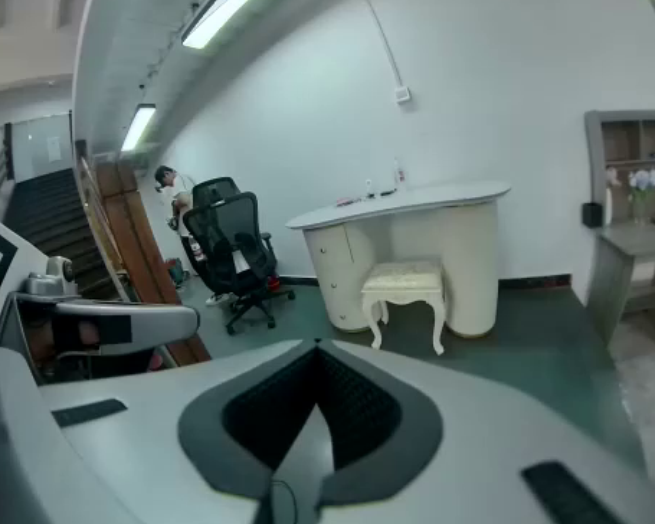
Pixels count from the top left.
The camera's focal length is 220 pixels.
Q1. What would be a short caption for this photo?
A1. Curved white desk and office chairs indoors

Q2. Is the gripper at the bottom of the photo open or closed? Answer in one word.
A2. Closed

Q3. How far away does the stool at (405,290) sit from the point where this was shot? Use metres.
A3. ~0.929 meters

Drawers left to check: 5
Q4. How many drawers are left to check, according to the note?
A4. There are 5 drawers left to check.

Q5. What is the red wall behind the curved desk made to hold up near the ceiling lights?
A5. The wall behind the curved desk is white, not red.

